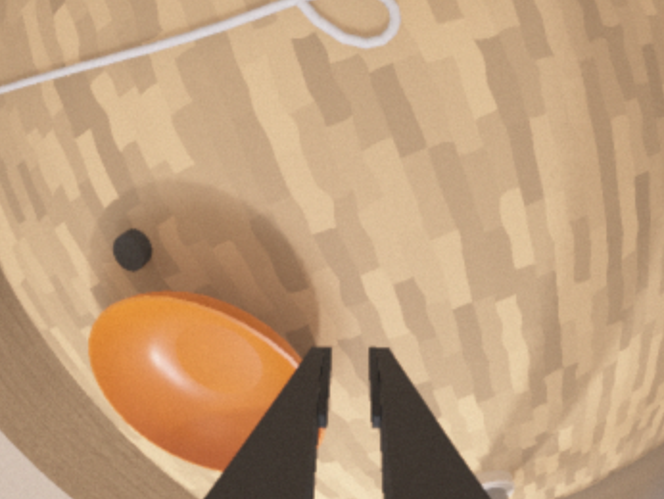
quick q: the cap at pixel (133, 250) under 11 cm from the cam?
no
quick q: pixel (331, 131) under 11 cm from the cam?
no
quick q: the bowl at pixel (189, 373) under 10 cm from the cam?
no
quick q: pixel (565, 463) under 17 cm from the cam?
no
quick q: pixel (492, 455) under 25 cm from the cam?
no
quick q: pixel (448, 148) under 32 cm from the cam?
yes
